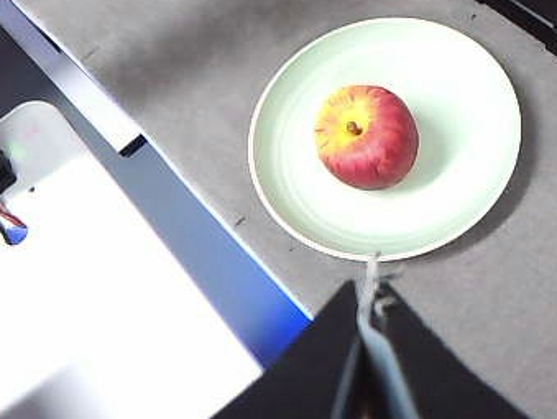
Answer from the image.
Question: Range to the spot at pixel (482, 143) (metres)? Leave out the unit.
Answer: 0.517

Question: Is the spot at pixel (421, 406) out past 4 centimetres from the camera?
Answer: yes

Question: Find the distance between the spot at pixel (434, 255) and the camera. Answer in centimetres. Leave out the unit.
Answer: 50.7

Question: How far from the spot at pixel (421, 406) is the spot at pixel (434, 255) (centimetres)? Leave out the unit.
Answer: 43.0

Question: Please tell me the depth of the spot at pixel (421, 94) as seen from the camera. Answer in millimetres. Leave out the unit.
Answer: 551

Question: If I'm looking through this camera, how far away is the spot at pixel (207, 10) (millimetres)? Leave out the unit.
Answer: 644

